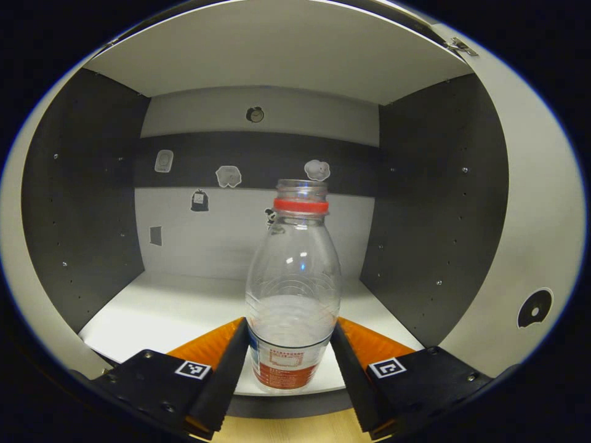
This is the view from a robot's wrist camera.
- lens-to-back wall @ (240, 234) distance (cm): 36.4
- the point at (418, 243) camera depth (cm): 25.3
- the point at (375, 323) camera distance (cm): 27.0
